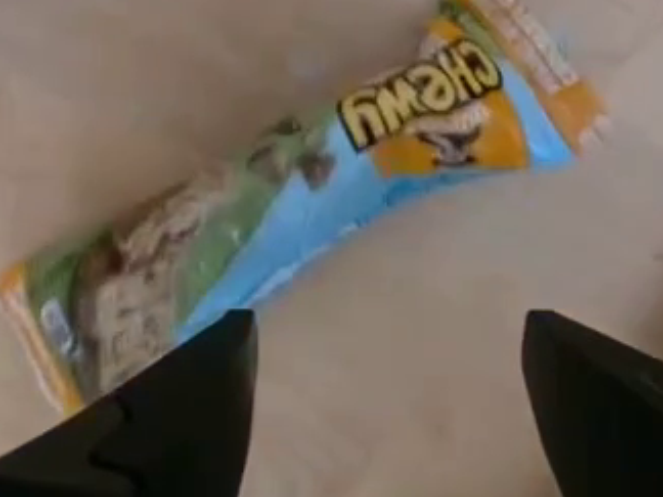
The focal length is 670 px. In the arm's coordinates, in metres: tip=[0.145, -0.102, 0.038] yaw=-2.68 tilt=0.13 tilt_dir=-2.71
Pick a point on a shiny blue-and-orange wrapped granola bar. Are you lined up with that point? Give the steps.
Shiny blue-and-orange wrapped granola bar: pixel (305, 189)
Going straight down, the gripper lands at: (347, 230)
Error right in the image ≈ -0.011 m
Error up in the image ≈ 0.014 m
Image right, in the arm's axes = (cos(yaw), sin(yaw)) = (cos(-2.68), sin(-2.68)) = (-0.895, -0.445)
Image up, in the arm's axes = (-sin(yaw), cos(yaw)) = (0.445, -0.895)
Move = error right · image right + error up · image up = -0.011 · (-0.895, -0.445) + 0.014 · (0.445, -0.895) = (0.016, -0.008) m
Goal = tip + move = (0.145, -0.102) + (0.016, -0.008) = (0.161, -0.110) m
Length of the move = √(0.016² + (-0.008)²) = 0.018 m
Lined up (within 0.02 m)? 0.018 < 0.02, so yes
